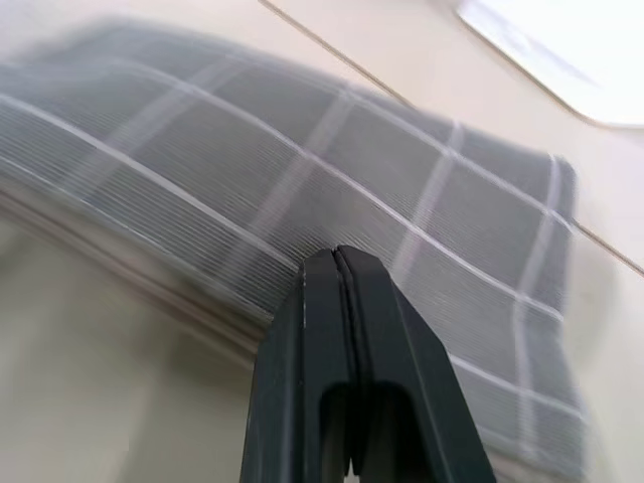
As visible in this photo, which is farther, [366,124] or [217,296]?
[366,124]

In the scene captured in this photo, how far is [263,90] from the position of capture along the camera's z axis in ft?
0.423

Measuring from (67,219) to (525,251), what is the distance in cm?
12.8

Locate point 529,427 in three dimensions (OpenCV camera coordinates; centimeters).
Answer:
(4.9, 4.3, 9.1)

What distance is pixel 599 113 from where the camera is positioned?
259mm

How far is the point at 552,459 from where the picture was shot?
3.37 inches

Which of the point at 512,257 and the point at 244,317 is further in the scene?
the point at 512,257

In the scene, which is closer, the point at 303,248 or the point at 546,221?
the point at 303,248

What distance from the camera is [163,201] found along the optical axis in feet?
0.308

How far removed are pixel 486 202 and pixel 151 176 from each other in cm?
10.3

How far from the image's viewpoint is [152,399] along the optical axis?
3.56 inches

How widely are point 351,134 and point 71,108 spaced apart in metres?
0.080

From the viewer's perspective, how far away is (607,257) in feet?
0.470

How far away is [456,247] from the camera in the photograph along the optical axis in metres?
0.118

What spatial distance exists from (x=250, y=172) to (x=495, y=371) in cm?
8.1

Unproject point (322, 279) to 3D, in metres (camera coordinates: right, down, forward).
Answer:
(0.001, 0.007, 0.073)

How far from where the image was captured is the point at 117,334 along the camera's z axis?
0.309ft

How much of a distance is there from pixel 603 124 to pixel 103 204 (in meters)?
0.297

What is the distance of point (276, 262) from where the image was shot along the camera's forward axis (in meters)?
0.092

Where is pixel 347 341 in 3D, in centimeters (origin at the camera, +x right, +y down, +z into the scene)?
(0.5, 1.6, 6.2)
